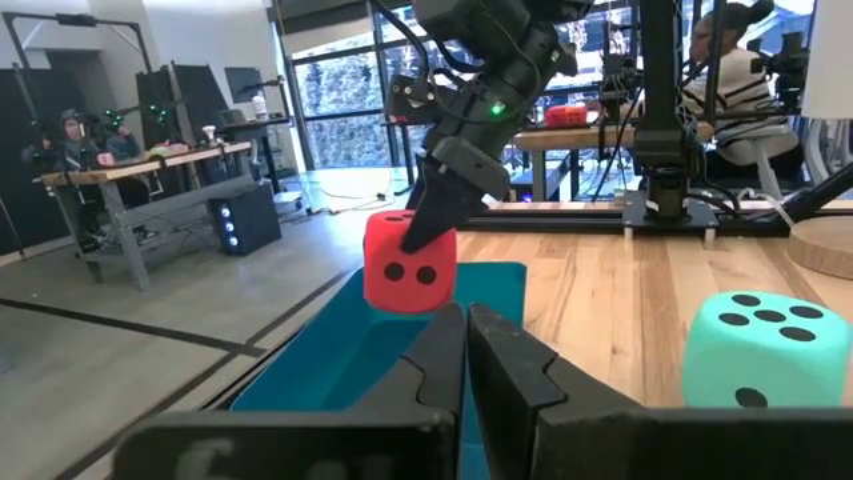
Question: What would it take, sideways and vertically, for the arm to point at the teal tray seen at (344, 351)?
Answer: left 9.6 centimeters, then down 19.4 centimeters

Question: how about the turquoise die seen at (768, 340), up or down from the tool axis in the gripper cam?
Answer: down

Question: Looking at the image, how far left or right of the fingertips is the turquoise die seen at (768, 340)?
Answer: right 19.7 centimeters

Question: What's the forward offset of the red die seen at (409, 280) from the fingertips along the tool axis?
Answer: 23.4 centimeters

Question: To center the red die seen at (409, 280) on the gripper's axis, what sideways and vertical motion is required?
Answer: left 2.7 centimeters, then down 9.7 centimeters

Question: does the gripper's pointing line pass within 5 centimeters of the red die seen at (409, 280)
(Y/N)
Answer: N

